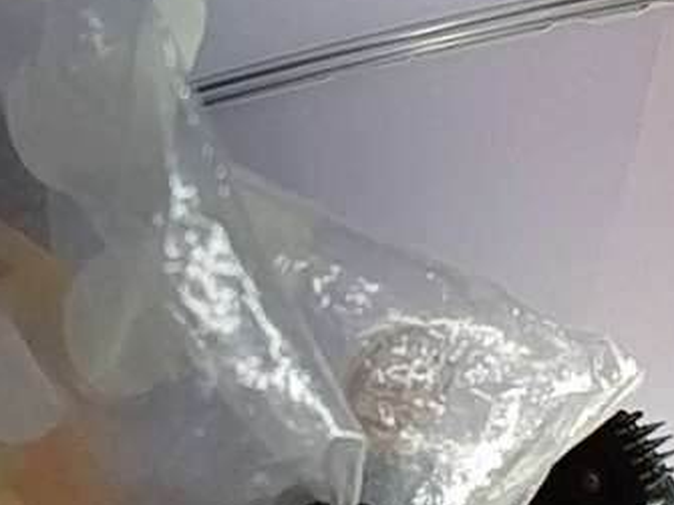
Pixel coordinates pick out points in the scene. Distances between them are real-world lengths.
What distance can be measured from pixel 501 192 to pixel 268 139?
0.307 metres

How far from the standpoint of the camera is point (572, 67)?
86.2 centimetres

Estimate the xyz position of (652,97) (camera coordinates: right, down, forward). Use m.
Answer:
(0.437, -0.206, 0.846)

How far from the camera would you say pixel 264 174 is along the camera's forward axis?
0.855 metres

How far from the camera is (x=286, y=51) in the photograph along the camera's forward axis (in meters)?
0.847

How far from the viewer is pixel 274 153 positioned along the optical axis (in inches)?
33.86

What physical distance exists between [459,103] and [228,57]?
0.306 m

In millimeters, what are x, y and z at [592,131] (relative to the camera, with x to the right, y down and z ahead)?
(339, -155, 841)

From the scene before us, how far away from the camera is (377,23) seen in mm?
840

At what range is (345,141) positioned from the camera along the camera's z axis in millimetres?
858

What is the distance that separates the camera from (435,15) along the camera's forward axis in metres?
0.852

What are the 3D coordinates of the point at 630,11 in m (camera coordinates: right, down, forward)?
(0.430, -0.342, 0.875)

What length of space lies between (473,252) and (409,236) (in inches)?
3.21

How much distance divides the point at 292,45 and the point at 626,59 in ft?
1.525

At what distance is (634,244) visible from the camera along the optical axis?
80.7 centimetres

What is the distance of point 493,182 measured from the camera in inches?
32.89
